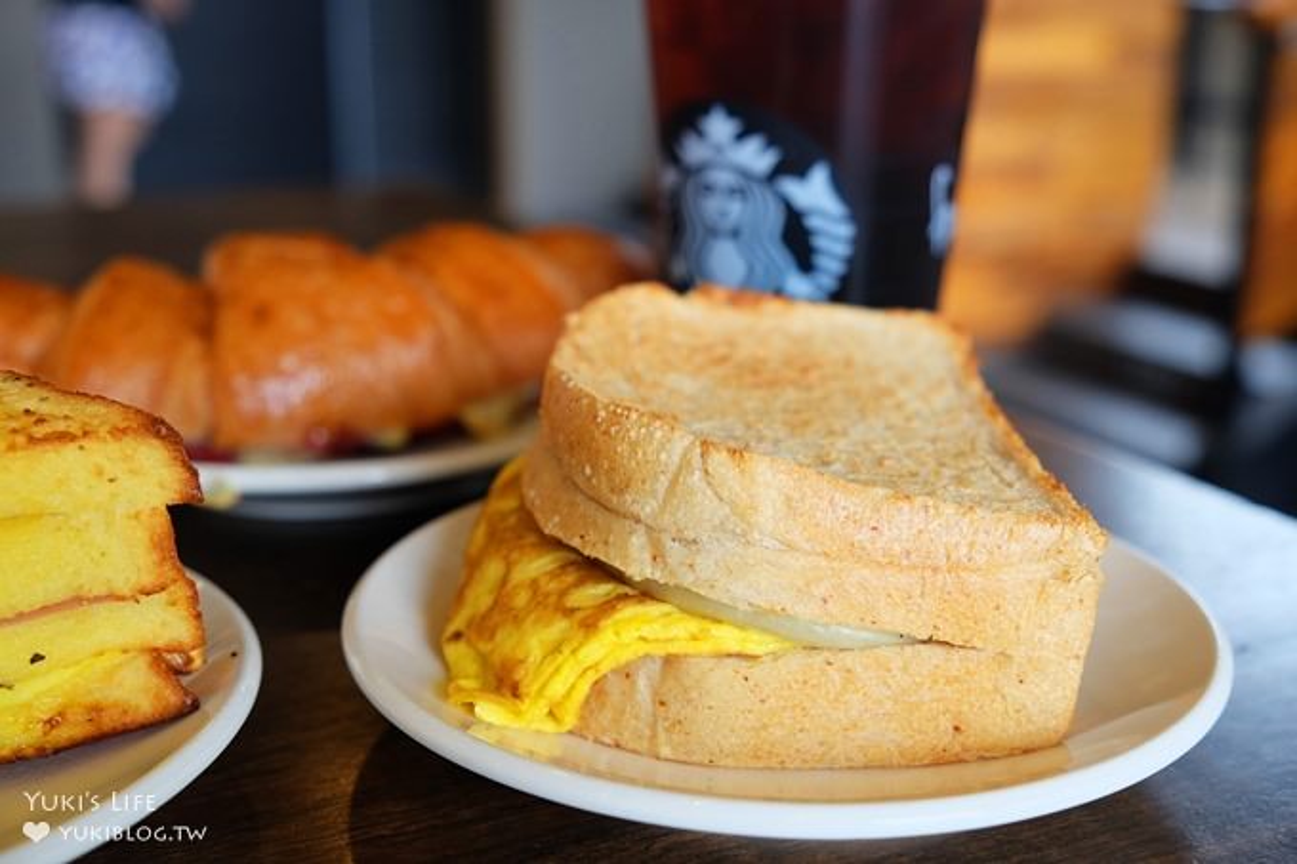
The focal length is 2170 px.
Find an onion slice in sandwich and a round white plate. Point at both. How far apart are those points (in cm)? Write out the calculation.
Onion slice in sandwich: at (767, 618), depth ~ 42.1 cm
Round white plate: at (1097, 758), depth ~ 40.5 cm
Gap in the image plane ~ 6.6 cm
Depth gap = 42.1 - 40.5 = 1.6 cm
Distance = sqrt(gap in the image plane**2 + depth gap**2) = sqrt(6.6**2 + 1.6**2) = 6.8 cm
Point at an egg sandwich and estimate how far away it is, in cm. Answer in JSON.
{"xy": [775, 548], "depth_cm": 41.8}
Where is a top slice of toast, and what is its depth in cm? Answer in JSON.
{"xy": [802, 430], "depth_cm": 46.9}
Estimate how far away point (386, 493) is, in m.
0.604
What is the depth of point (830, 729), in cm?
42.0
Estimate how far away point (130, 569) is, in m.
0.405
